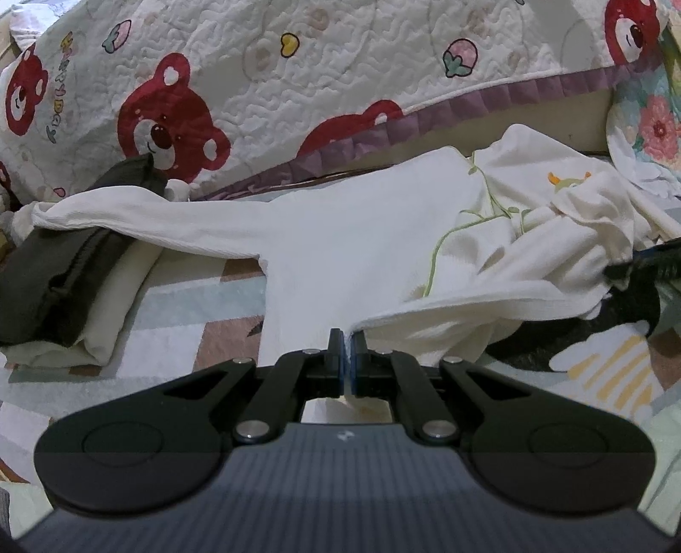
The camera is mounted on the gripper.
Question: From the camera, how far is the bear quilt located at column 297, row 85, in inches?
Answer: 18.0

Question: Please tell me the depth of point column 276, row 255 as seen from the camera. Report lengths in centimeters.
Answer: 38.4

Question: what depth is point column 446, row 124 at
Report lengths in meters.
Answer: 0.503

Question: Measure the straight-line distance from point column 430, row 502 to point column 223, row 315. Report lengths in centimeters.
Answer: 32.4

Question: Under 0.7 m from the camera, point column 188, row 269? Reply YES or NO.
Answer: YES.

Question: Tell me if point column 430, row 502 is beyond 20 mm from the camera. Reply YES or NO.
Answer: YES.

